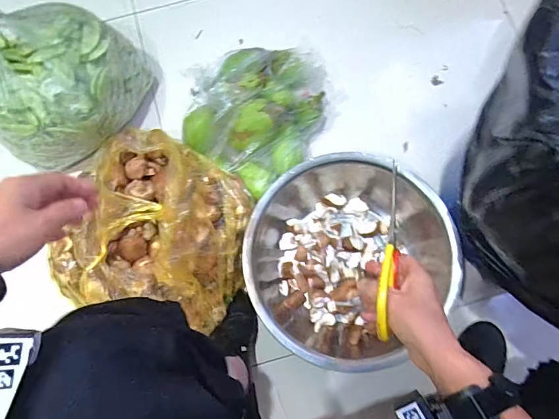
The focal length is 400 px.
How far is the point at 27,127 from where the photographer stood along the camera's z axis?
26.48 inches

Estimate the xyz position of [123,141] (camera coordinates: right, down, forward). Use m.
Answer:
(-0.291, -0.126, 0.749)

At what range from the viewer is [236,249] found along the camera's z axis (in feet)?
2.32

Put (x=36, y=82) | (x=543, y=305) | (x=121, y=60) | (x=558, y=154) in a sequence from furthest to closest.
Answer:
(x=121, y=60) > (x=36, y=82) > (x=543, y=305) > (x=558, y=154)

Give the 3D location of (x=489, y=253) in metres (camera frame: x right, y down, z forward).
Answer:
(0.280, 0.058, 0.535)

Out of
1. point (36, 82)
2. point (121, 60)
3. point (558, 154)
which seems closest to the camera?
point (558, 154)

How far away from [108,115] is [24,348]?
0.54 metres

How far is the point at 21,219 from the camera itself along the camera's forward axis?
0.991 ft

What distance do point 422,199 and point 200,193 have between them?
0.40 metres

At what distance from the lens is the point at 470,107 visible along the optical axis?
840 mm

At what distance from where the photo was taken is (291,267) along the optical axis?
0.77m

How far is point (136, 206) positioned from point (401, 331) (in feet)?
1.51

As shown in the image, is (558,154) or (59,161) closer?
(558,154)

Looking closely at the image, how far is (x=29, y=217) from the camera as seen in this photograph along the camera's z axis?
0.31 m

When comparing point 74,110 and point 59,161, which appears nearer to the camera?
point 74,110

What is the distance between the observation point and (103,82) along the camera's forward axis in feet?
2.27

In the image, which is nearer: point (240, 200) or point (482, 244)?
point (482, 244)

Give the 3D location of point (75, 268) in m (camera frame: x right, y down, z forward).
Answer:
(-0.357, 0.103, 0.701)

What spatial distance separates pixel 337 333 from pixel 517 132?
0.50 m

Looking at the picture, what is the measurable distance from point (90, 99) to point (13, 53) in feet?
0.47

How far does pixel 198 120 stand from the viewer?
75.0 centimetres

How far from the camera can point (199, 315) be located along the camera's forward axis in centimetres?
68.9

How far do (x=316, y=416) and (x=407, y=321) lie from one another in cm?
44.1
